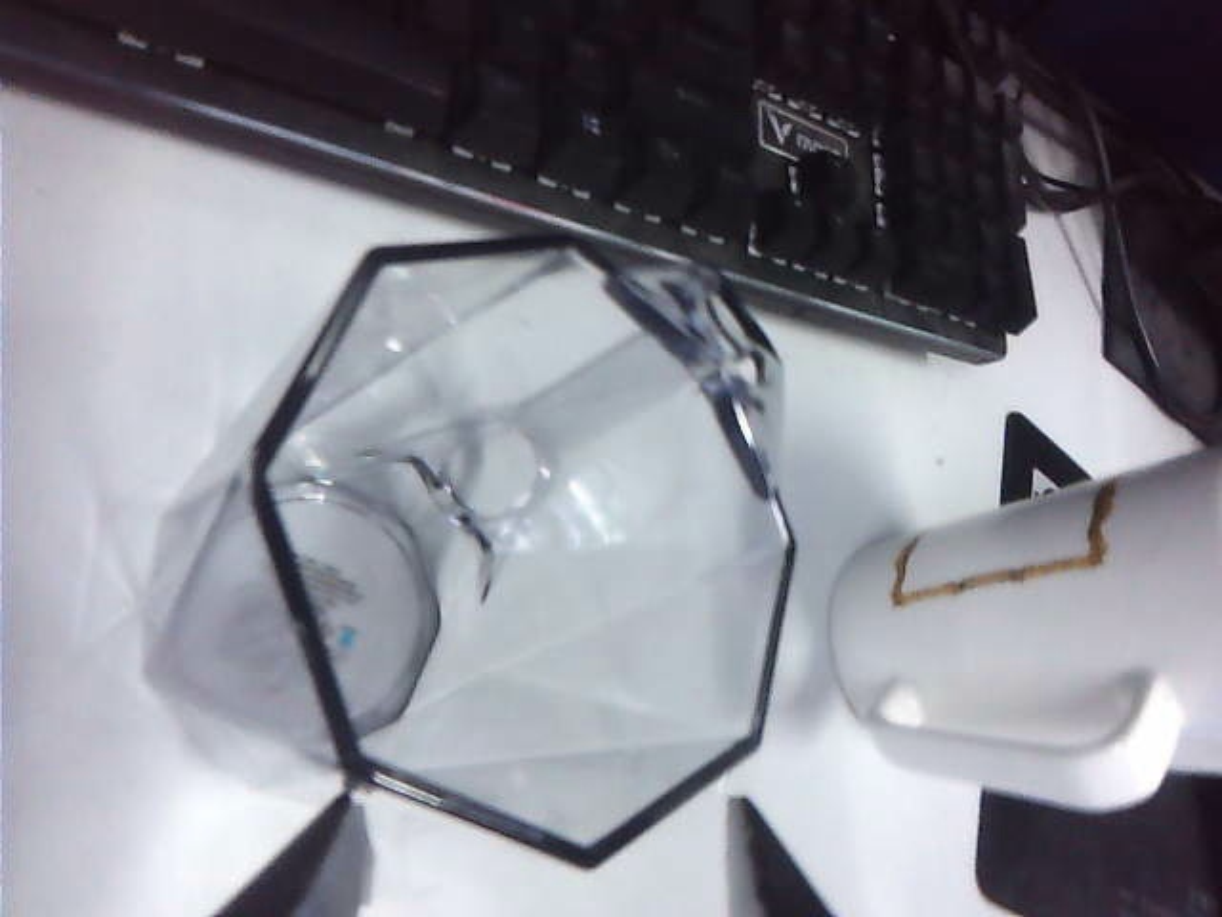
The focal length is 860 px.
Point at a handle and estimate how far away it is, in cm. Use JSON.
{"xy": [1110, 772], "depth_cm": 19.0}
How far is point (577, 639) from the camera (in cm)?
22.6
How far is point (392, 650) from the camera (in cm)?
19.7
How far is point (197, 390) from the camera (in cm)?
18.6
